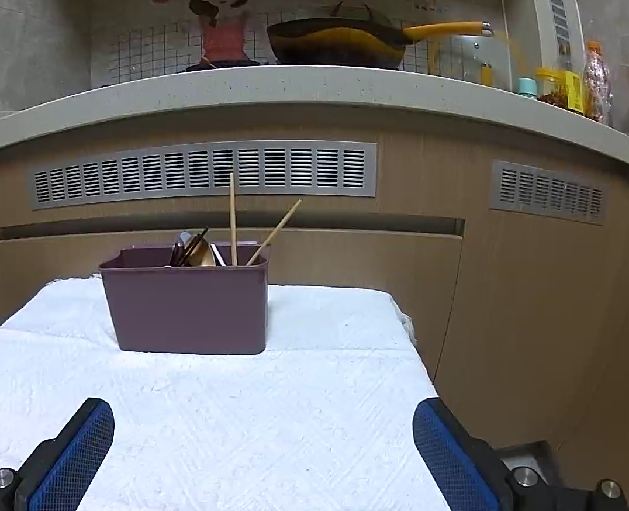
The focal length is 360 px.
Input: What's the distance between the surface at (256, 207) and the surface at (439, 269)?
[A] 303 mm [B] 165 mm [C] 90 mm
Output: [A] 303 mm
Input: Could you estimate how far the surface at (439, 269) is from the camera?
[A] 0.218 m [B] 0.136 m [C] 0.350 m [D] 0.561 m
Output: [D] 0.561 m
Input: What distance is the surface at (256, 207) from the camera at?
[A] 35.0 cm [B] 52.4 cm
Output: [B] 52.4 cm
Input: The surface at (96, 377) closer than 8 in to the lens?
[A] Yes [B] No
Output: [B] No
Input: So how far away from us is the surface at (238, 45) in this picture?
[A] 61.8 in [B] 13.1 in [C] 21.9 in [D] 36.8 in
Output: [D] 36.8 in
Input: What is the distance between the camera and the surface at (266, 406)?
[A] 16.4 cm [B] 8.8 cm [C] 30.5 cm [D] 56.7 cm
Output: [C] 30.5 cm
